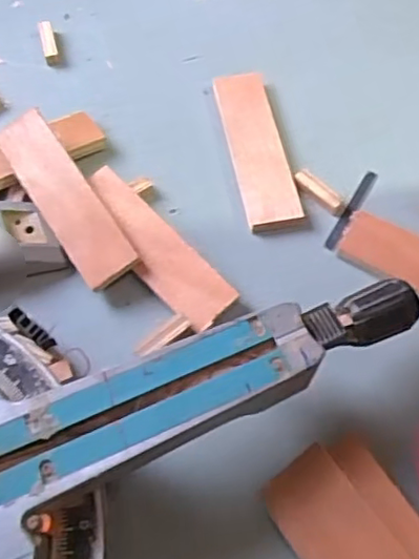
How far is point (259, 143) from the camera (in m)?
0.650
